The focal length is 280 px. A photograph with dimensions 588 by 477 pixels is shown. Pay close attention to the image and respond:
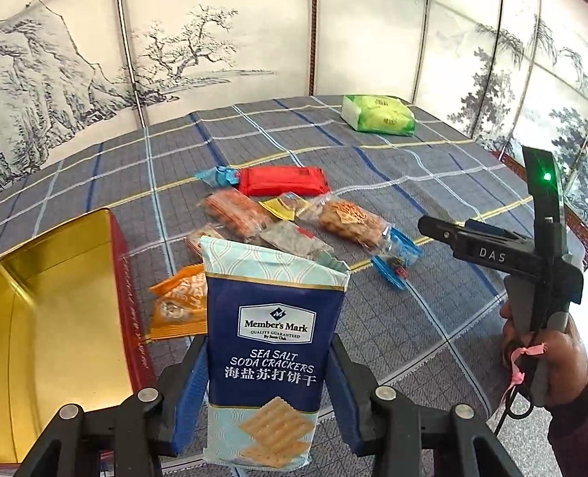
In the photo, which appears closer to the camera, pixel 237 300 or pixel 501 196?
pixel 237 300

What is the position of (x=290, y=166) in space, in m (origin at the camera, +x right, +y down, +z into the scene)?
(-0.003, -0.098, 0.372)

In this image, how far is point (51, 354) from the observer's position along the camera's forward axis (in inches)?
6.86

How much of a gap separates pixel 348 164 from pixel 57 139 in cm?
70.2

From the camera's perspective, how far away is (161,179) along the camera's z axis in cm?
36.8

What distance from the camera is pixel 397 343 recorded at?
21.5cm

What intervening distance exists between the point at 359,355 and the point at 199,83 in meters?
0.723

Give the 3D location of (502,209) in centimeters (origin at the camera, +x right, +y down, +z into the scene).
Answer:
(36.0, -6.1, 38.1)

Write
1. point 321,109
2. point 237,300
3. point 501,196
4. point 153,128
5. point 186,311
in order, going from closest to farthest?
1. point 237,300
2. point 186,311
3. point 501,196
4. point 153,128
5. point 321,109

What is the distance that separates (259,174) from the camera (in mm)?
353

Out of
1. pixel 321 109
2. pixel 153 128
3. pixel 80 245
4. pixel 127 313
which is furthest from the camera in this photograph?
pixel 321 109

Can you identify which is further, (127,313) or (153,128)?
(153,128)

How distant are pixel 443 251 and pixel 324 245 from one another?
15.6cm

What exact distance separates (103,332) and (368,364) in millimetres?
237

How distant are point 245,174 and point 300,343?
28.8 cm

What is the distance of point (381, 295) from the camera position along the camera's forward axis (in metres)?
0.249

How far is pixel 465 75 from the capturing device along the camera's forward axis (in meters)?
0.945

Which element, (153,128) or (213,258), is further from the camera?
(153,128)

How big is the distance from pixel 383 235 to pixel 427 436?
24.0cm

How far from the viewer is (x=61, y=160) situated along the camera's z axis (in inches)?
17.53

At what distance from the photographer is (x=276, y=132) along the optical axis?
48.6 centimetres

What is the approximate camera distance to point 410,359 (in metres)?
0.205

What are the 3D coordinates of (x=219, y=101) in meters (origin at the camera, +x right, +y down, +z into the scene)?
(-0.193, -0.383, 0.685)
